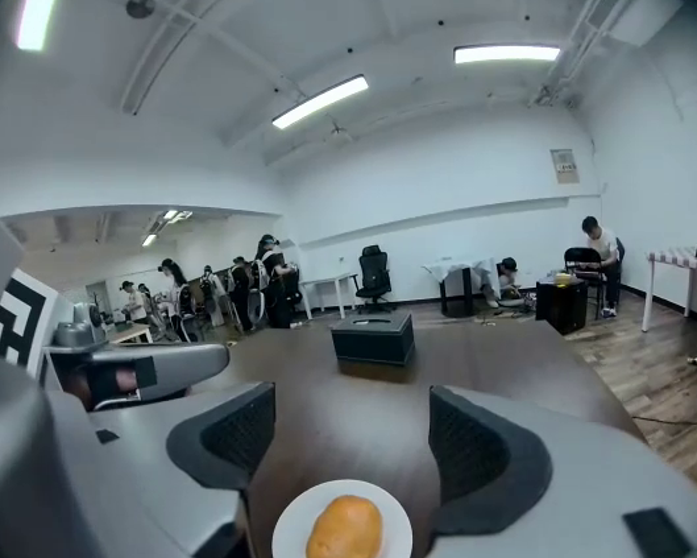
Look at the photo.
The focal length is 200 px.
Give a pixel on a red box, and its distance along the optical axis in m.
I can't spot any red box.
Give the pixel coordinates of any box.
(372, 339)
